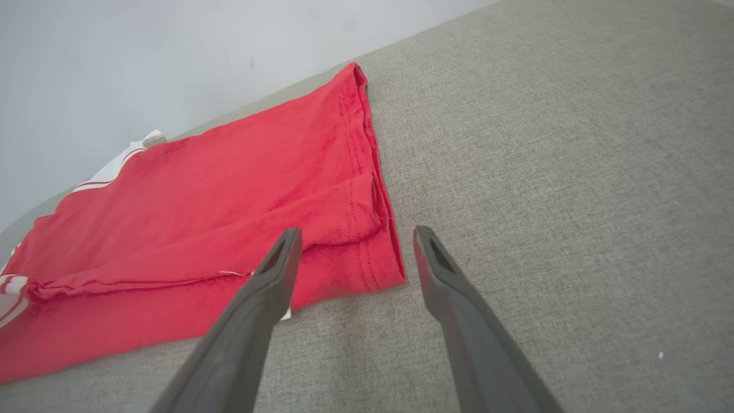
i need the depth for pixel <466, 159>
~171 millimetres.
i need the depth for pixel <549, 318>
~114 millimetres.
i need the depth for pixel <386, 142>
~204 millimetres.
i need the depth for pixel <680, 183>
~125 millimetres.
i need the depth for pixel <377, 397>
~120 millimetres.
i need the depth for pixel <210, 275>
~176 millimetres.
